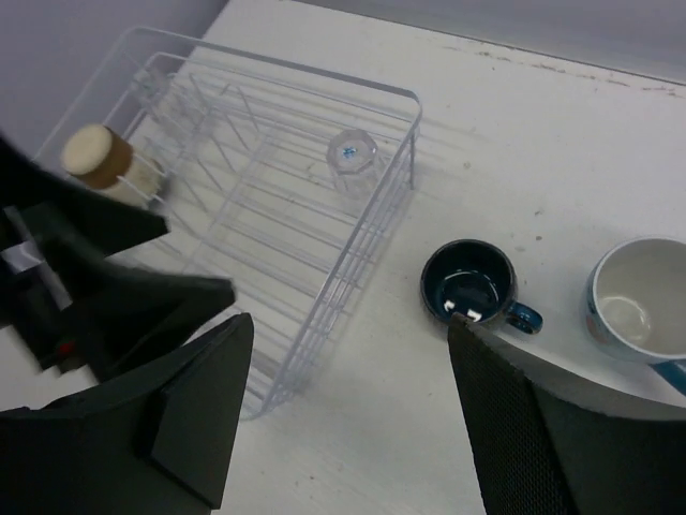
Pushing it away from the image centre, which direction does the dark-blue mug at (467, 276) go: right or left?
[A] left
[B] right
B
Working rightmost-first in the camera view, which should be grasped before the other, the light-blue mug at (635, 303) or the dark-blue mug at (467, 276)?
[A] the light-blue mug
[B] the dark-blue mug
A
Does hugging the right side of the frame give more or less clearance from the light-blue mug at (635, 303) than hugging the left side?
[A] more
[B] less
B
